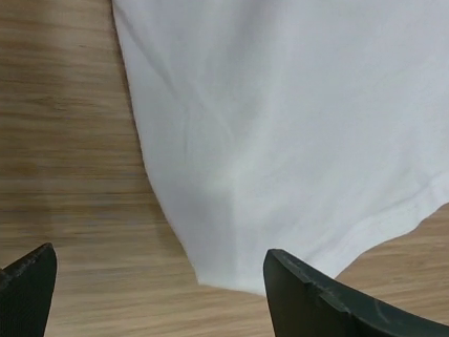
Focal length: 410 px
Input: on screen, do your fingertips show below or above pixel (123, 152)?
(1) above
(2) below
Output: 2
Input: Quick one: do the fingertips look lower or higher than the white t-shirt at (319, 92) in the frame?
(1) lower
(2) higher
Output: 1
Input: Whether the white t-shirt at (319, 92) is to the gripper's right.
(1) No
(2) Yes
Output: 2
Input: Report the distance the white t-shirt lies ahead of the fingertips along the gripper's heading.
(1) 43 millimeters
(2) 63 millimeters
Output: 2
